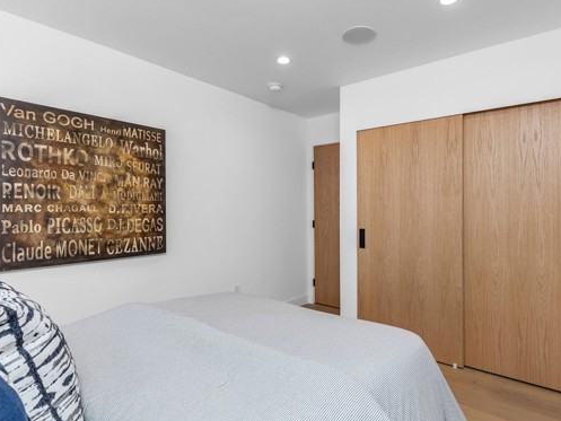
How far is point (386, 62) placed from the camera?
8.88 ft

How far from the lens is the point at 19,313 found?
937 mm

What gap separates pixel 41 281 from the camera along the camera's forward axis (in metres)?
2.30

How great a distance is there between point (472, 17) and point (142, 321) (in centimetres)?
264

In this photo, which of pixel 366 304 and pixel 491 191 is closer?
pixel 491 191

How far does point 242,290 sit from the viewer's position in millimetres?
3617

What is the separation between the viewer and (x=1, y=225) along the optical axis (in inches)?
83.5

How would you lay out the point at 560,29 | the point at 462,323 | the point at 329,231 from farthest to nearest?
the point at 329,231 > the point at 462,323 > the point at 560,29

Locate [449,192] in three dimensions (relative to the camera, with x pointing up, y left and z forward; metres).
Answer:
(0.15, -1.40, 2.62)

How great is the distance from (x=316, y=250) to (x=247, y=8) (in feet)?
9.83

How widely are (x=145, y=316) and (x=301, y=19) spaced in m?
1.99

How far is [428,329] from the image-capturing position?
2730mm

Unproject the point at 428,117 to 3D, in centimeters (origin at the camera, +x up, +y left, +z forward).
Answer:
(79, -127, 271)

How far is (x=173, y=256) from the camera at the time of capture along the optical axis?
304 centimetres

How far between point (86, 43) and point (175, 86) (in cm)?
71

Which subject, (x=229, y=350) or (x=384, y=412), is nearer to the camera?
(x=384, y=412)

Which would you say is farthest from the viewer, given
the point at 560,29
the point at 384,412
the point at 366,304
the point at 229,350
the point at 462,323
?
the point at 366,304

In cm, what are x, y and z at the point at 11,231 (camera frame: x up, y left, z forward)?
(-13, 160, 216)

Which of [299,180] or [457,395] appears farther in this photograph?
[299,180]

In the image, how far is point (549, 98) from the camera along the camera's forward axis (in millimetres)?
2130

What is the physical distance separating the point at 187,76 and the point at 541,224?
10.4ft

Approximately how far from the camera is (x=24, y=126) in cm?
221

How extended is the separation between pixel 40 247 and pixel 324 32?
7.71ft
